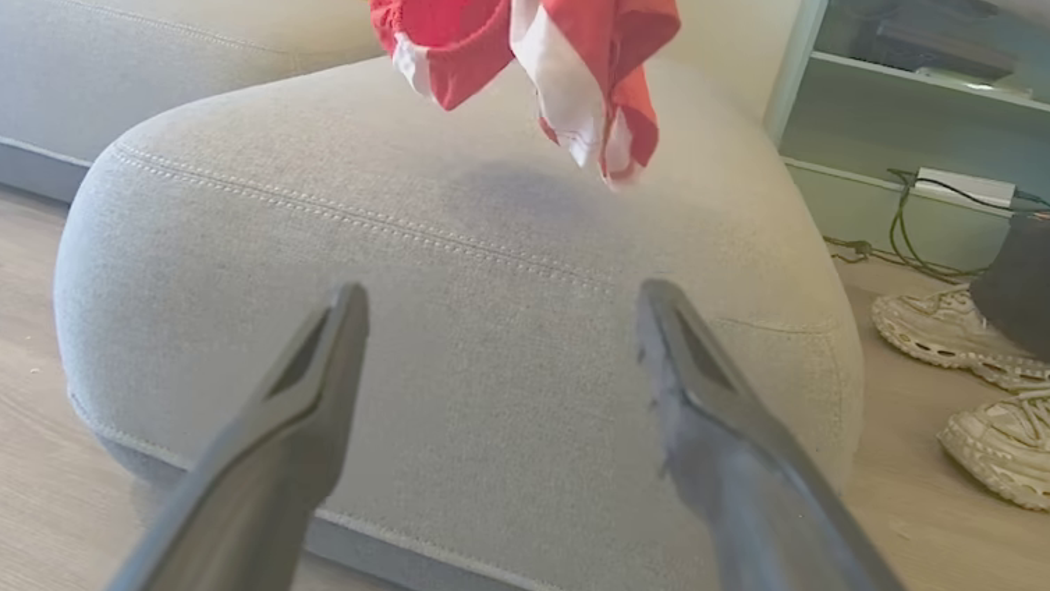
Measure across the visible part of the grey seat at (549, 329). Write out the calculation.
Actual span ~ 53.2 cm
Edge pixels: (97, 164), (855, 441)
Span in pixels = sqrt((855 - 97)**2 + (441 - 164)**2) = 807 px
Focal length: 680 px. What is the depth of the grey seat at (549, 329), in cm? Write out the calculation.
Distance from the camera = focal length * actual span / span in pixels = 680 * 53.2 / 807 = 44.8 cm
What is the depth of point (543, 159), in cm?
49.9
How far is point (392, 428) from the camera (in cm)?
44.1
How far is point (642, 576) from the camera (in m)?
0.431
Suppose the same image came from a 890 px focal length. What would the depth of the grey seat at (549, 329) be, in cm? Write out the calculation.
Distance from the camera = focal length * actual span / span in pixels = 890 * 53.2 / 807 = 58.7 cm
